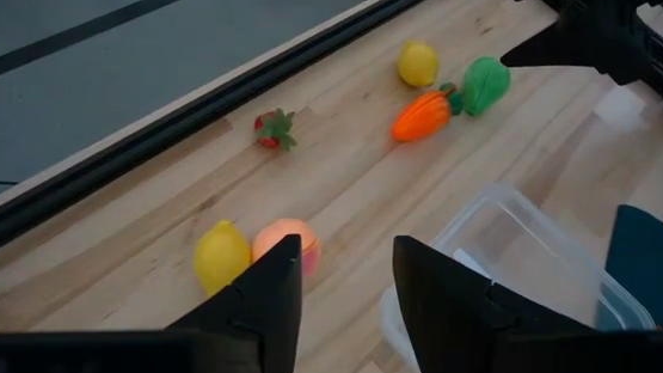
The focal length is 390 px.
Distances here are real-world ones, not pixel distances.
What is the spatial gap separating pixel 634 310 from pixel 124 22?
162.4 centimetres

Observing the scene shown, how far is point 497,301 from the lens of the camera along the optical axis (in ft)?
0.225

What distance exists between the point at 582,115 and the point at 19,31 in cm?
164.4

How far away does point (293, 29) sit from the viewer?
1.558 meters

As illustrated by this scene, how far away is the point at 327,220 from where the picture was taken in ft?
1.156

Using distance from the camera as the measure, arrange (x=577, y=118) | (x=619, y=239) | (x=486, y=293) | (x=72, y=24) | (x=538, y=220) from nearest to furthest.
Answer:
(x=486, y=293) → (x=538, y=220) → (x=619, y=239) → (x=577, y=118) → (x=72, y=24)

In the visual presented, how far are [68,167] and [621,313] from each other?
45.8 centimetres

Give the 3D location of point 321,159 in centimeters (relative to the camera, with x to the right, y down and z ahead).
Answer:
(-1.0, -2.6, 37.8)

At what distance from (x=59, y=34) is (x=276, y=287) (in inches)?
64.54

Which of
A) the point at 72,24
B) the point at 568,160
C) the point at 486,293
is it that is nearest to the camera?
the point at 486,293

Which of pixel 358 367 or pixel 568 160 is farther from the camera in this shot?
pixel 568 160

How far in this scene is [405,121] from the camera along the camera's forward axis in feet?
1.269

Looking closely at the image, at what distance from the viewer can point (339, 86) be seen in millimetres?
422

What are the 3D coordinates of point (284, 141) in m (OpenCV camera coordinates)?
(-0.044, -0.042, 0.360)

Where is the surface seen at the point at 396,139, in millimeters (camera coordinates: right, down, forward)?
(67, -49, 409)

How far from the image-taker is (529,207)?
0.325 metres

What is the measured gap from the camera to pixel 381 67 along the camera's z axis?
1.471 ft

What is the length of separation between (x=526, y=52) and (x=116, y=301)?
38.0 centimetres

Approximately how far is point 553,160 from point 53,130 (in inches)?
51.95

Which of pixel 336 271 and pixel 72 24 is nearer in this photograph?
pixel 336 271

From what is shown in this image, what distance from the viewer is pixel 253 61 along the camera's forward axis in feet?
1.311

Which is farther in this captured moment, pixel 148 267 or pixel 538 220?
pixel 538 220

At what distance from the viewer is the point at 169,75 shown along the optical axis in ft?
4.363
